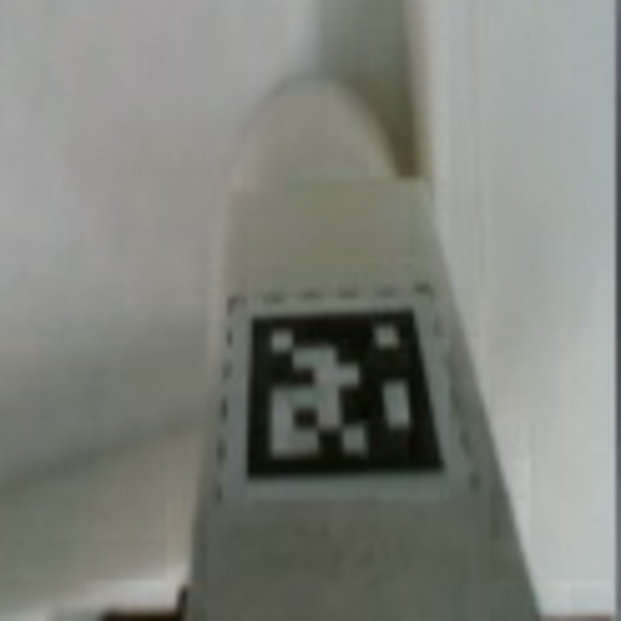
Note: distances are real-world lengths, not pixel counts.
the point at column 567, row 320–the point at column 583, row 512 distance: 2.2 cm
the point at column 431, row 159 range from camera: 12.2 cm
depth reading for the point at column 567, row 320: 12.9 cm
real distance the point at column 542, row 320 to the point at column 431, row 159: 2.4 cm
